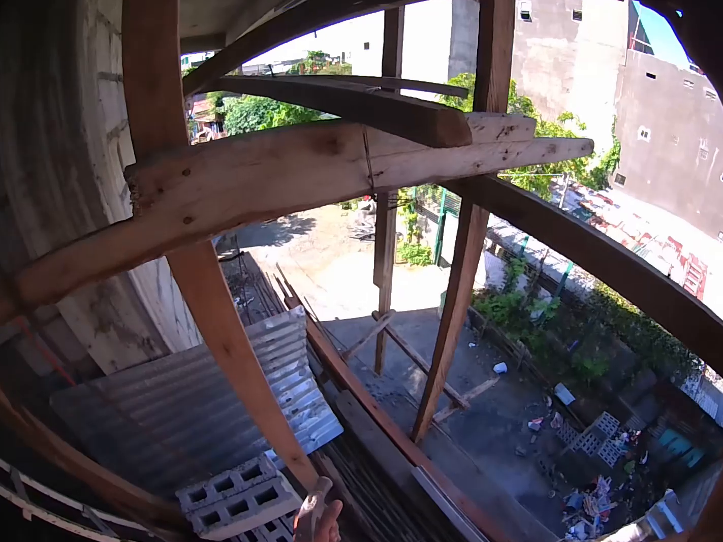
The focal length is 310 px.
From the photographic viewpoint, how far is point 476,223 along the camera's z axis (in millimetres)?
684

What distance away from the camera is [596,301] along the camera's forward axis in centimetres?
404.9

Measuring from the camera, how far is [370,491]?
117.4 cm

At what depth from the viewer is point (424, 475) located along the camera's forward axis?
1158 millimetres

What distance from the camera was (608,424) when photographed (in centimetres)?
288.5

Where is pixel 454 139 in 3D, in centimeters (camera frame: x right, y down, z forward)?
(9.6, -13.9, 29.6)

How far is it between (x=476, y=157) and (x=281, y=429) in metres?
0.777

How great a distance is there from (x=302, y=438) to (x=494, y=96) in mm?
1544

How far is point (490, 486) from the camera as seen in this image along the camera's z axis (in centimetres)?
121.9

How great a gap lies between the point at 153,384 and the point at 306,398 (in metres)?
0.750

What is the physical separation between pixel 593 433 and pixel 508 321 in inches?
110.47

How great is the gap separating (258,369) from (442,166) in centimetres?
50.3

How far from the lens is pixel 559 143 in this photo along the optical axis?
26.07 inches

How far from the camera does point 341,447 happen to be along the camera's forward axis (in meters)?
1.371

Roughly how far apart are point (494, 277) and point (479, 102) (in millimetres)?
6393

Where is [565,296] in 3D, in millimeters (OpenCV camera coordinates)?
(3586, 478, 4662)

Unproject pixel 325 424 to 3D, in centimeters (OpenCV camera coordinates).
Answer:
(-18.9, 75.8, 141.1)

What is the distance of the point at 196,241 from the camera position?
34.9 centimetres
